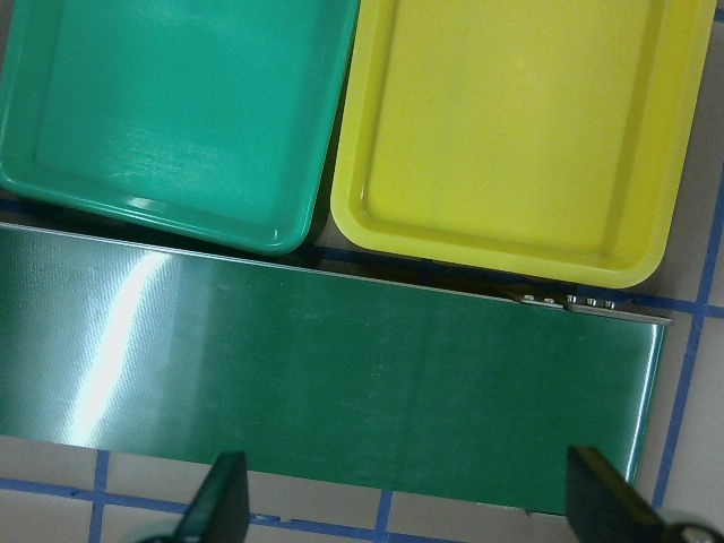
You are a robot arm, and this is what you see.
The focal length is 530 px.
please estimate depth for the spot at [572, 171]
(in centimetres)
Answer: 43.0
Does the camera see the spot at [476, 382] at a greater distance than the spot at [327, 268]?
Answer: No.
What's the camera's distance to the spot at [60, 112], in centimetres?
Answer: 42.0
what depth is the spot at [59, 204] at
(in centimetres)
Answer: 40.8
So how far away from us is the spot at [325, 456] in this picture, in centimetres?
Answer: 38.0
